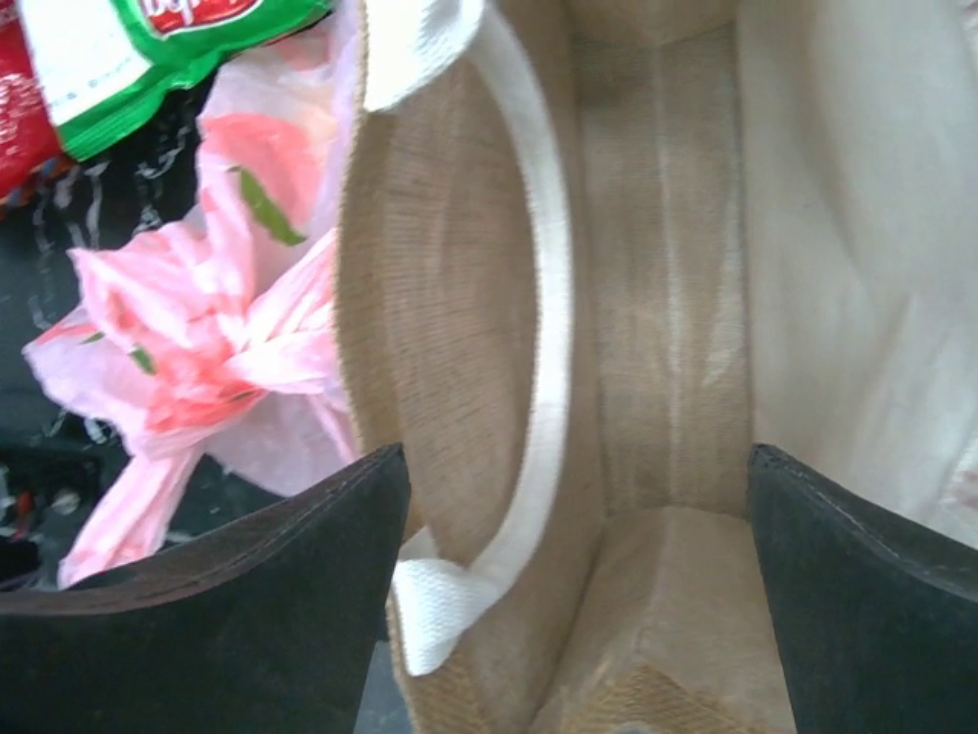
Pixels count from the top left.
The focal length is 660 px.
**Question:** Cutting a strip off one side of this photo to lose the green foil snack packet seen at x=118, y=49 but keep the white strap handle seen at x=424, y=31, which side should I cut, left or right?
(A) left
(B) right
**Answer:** (A) left

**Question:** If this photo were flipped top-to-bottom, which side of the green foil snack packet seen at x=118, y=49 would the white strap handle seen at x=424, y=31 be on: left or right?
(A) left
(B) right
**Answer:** (B) right

